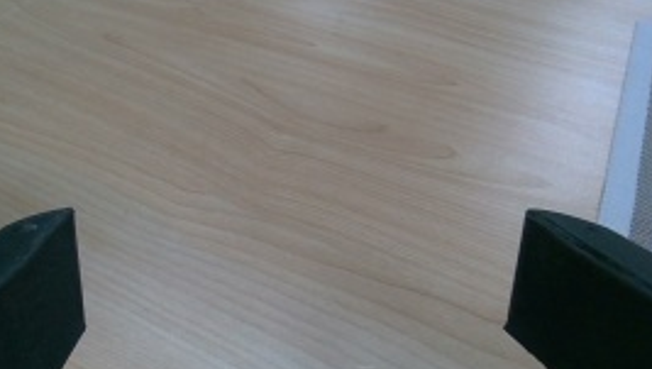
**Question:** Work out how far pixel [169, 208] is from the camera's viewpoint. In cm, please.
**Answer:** 27.1 cm

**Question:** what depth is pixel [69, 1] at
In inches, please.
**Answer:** 16.0 in

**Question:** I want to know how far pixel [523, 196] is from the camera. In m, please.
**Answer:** 0.294 m

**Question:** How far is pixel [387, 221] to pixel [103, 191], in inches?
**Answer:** 6.0 in

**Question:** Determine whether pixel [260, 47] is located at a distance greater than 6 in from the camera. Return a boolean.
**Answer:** True

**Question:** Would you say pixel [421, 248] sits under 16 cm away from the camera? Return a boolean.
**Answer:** False

